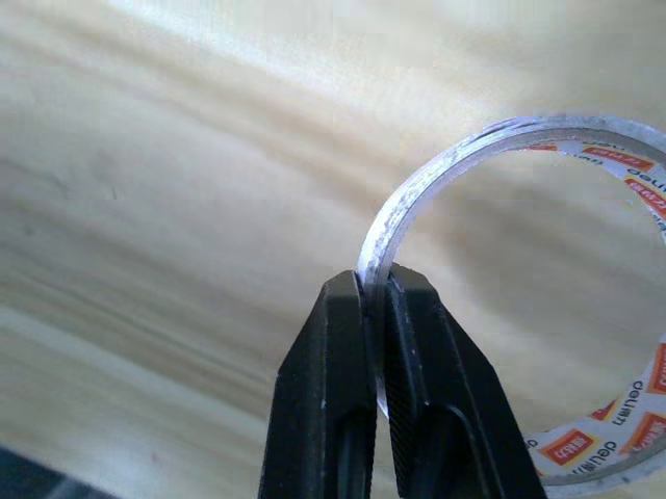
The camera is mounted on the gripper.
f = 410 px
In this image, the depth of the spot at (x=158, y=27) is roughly 171 millimetres.
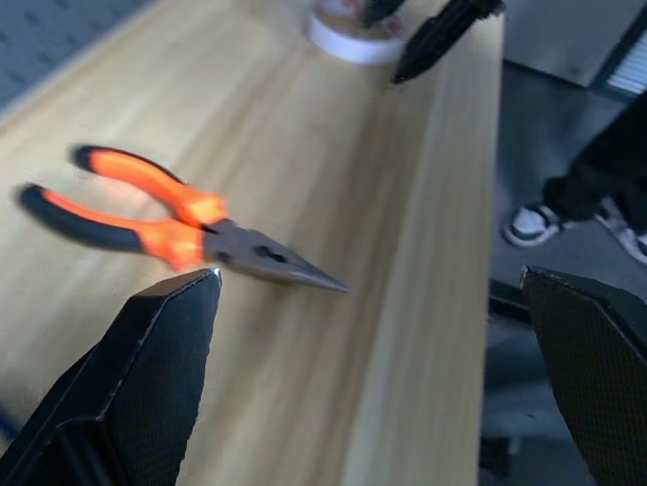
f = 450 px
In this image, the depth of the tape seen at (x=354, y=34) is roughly 355 millimetres.
